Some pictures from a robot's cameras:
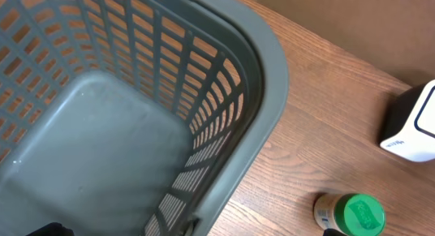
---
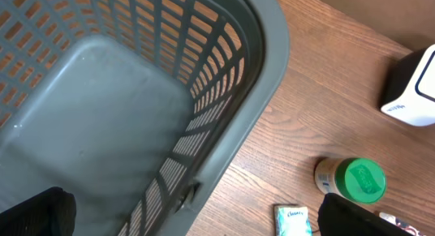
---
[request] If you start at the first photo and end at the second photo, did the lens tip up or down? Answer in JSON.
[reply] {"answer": "down"}
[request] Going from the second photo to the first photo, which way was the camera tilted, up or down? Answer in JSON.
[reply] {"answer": "up"}
